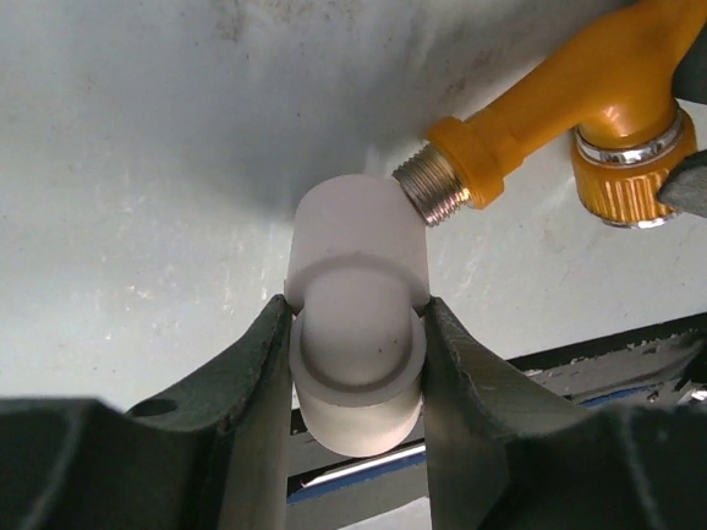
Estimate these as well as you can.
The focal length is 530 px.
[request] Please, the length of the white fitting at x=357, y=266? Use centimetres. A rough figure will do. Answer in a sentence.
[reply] The actual length of the white fitting at x=357, y=266 is close to 7cm.
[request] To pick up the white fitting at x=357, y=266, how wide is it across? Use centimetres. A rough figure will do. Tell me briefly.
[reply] For the white fitting at x=357, y=266, the width is 3cm.
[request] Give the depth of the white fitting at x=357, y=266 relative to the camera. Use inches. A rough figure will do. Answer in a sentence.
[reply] The white fitting at x=357, y=266 lies at roughly 5in from the camera.
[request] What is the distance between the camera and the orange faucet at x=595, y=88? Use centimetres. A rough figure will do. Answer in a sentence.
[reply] The distance from the camera to the orange faucet at x=595, y=88 is 14cm.
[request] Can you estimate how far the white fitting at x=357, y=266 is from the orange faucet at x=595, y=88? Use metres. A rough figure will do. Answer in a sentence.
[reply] A string stretched from the orange faucet at x=595, y=88 to the white fitting at x=357, y=266 would measure 0.08m.
